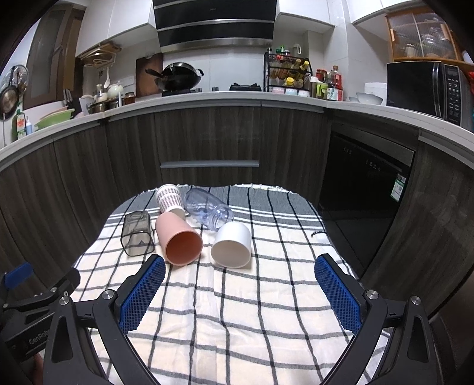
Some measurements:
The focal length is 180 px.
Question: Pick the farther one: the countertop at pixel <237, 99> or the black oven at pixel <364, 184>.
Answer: the countertop

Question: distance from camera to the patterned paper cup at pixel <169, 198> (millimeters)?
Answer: 425 mm

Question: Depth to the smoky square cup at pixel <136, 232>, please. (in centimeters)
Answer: 32.2 cm

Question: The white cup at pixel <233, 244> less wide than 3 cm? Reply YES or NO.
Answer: NO

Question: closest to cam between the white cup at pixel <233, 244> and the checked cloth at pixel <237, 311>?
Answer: the checked cloth

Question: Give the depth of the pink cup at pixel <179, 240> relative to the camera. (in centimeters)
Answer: 34.6 cm

